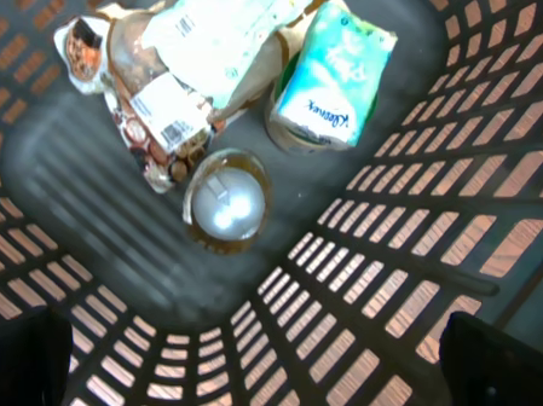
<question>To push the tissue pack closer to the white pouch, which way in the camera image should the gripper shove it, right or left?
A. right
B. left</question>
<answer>B. left</answer>
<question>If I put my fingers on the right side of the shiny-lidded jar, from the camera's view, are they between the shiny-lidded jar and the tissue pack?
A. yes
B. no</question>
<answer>A. yes</answer>
